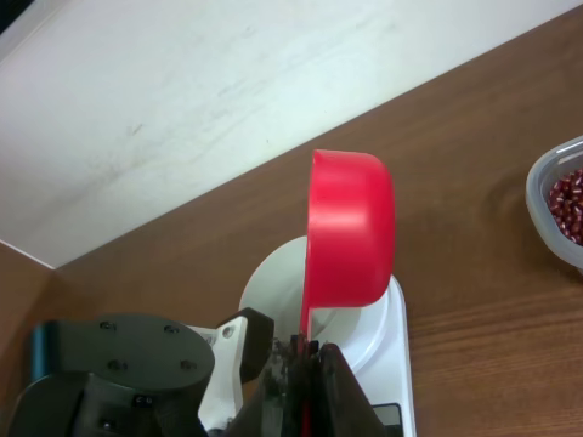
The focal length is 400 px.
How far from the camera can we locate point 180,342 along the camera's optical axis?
174mm

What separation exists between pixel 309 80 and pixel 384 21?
13.9 centimetres

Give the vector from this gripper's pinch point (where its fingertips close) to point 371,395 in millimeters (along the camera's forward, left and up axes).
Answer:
(222, -60, -109)

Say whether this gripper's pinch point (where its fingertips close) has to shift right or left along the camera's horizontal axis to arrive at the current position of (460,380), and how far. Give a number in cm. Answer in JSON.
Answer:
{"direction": "right", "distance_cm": 12.9}

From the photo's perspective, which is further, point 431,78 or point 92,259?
point 92,259

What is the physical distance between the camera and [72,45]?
61.2 cm

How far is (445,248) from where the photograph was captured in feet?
1.276

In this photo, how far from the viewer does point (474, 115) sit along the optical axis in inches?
19.09

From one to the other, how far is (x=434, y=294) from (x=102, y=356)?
0.299 meters

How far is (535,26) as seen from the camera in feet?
1.714

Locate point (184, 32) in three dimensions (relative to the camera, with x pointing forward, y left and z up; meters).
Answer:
(0.580, 0.156, 0.271)

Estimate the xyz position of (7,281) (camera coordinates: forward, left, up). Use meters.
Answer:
(0.941, 0.654, -0.145)

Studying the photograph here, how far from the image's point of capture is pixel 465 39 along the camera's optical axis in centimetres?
54.5

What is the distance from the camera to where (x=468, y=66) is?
557mm

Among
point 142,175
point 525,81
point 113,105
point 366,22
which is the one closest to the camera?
point 525,81

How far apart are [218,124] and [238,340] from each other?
49.7 cm

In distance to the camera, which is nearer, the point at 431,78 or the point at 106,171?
the point at 431,78

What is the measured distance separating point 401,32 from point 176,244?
0.512m

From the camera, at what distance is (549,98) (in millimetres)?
431

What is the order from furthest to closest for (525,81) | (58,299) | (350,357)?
1. (58,299)
2. (525,81)
3. (350,357)

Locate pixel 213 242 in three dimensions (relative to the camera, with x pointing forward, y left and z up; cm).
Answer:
(65.8, 12.8, -3.9)

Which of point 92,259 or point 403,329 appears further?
point 92,259

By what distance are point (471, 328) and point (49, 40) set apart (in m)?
0.693

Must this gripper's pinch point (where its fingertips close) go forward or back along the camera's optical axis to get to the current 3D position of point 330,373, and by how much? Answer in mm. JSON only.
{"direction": "back", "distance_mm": 20}

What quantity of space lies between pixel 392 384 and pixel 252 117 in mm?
491

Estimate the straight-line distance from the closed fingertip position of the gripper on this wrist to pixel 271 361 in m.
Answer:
0.017

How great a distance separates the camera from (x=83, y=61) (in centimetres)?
62.8
